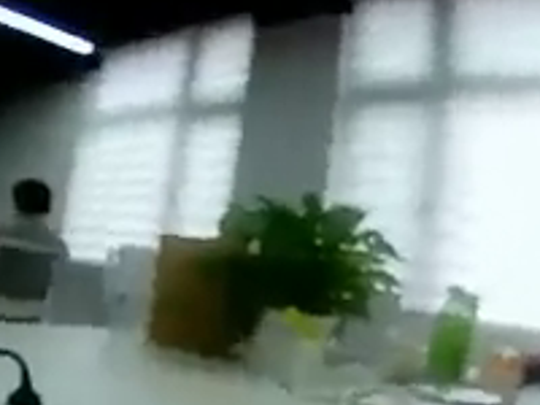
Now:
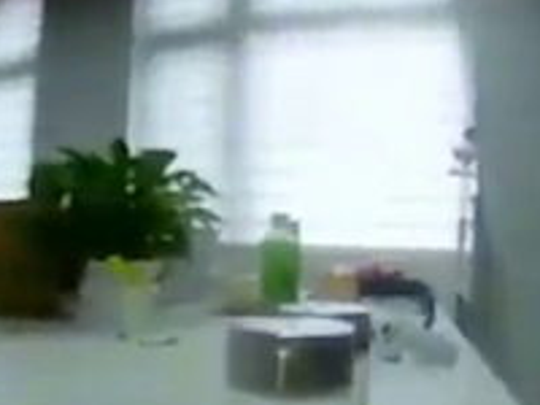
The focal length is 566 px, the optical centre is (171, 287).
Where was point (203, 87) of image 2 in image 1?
[403, 146]
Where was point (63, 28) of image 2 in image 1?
[271, 72]
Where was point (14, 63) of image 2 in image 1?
[220, 102]
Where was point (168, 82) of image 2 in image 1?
[369, 137]
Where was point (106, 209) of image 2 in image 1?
[291, 259]
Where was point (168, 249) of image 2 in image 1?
[347, 308]
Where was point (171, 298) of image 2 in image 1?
[345, 357]
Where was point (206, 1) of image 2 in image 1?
[410, 57]
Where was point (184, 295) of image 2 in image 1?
[359, 356]
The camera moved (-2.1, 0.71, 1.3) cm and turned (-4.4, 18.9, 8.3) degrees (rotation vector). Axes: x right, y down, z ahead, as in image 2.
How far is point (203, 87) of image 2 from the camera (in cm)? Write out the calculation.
Match in image 1: (403, 146)
Lens distortion: too large to triangulate
Depth ≈ 276.5 cm
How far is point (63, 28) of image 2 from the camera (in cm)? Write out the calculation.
Match in image 1: (271, 72)
Lens distortion: too large to triangulate
Depth ≈ 314.3 cm
